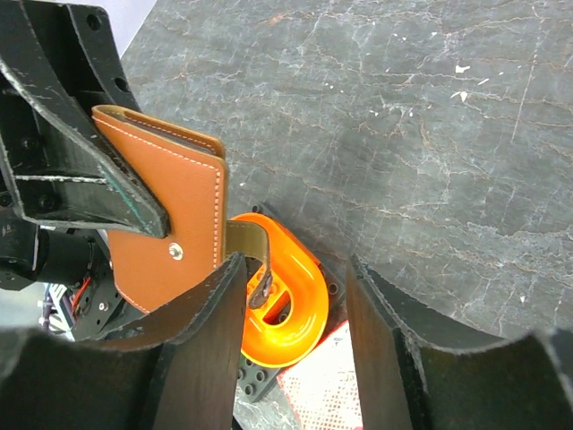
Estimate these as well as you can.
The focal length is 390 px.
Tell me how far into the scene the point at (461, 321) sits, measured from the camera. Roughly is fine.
10 in

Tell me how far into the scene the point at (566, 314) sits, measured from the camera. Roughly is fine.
9 in

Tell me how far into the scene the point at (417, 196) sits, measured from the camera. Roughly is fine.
12 in

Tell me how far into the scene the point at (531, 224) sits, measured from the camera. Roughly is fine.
10 in

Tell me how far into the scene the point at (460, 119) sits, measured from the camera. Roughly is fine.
12 in

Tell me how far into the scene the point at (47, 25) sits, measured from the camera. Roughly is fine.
7 in

